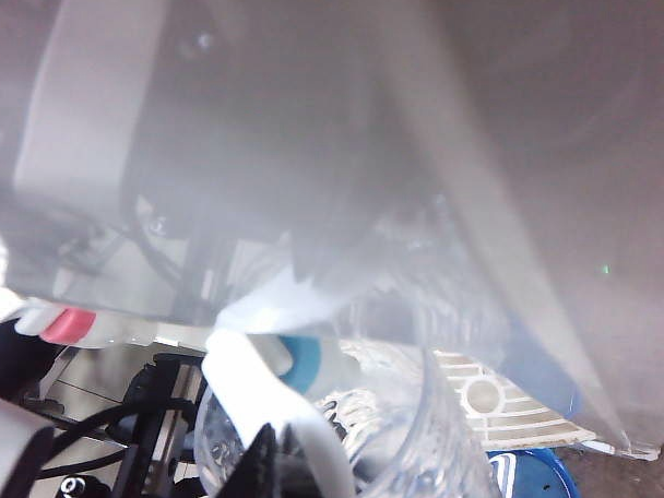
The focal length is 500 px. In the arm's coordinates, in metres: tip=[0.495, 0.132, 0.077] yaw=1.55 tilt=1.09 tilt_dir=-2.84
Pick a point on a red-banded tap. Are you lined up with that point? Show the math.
Red-banded tap: pixel (66, 325)
Where the gripper would land if lowered vertically: (280, 430)
Error right in the image ~ -0.116 m
Error up in the image ~ 0.042 m
Image right, in the arm's axes = (cos(yaw), sin(yaw)) = (cos(1.55), sin(1.55)) = (0.021, 1.000)
Image up, in the arm's axes = (-sin(yaw), cos(yaw)) = (-1.000, 0.021)
Move = error right * image right + error up * image up = -0.116 * (0.021, 1.000) + 0.042 * (-1.000, 0.021) = (-0.044, -0.115) m
New position = tip + move = (0.495, 0.132) + (-0.044, -0.115) = (0.451, 0.017) m
Length of the move = sqrt((-0.044)**2 + (-0.115)**2) = 0.123 m
Lined up (within 0.02 m)? 0.123 >= 0.02, so no
